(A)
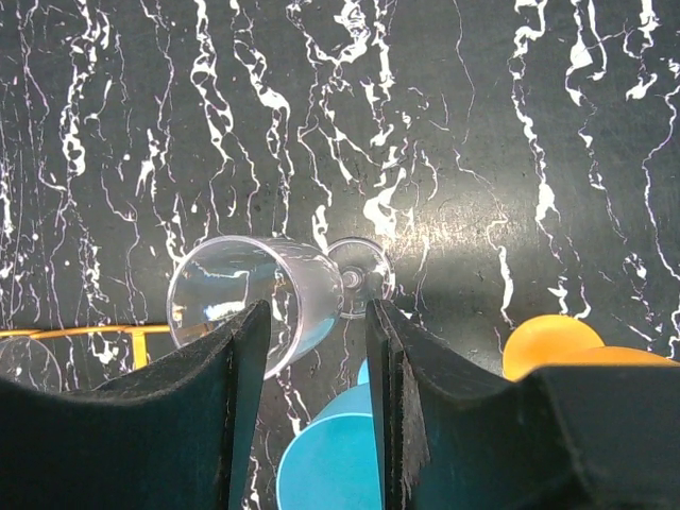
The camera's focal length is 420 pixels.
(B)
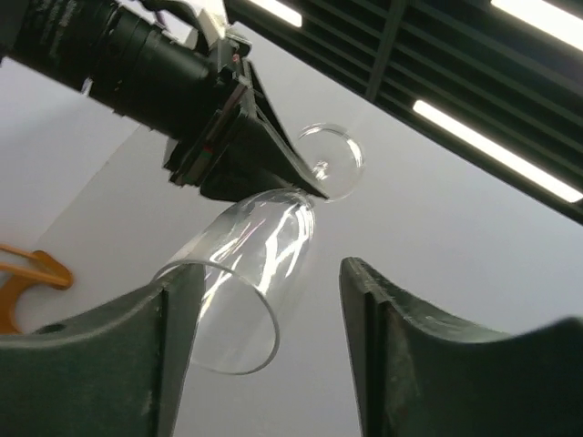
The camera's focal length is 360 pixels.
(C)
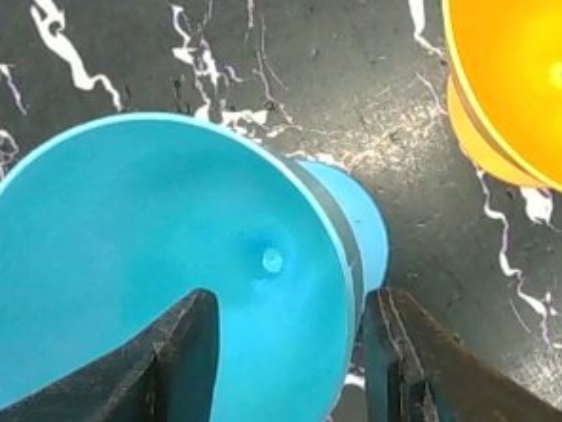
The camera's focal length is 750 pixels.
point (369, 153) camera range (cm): 30.9
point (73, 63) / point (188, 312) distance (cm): 23.8
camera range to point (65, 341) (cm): 18.6
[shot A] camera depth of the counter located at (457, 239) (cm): 33.1
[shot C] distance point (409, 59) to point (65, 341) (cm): 18.5
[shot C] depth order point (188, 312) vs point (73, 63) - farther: point (73, 63)
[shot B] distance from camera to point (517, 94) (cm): 191.0
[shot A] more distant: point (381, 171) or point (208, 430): point (381, 171)
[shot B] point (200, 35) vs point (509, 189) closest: point (200, 35)
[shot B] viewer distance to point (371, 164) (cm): 77.2
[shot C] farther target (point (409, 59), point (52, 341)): point (409, 59)
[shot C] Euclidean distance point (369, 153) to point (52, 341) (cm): 16.6
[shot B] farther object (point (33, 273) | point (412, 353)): point (33, 273)
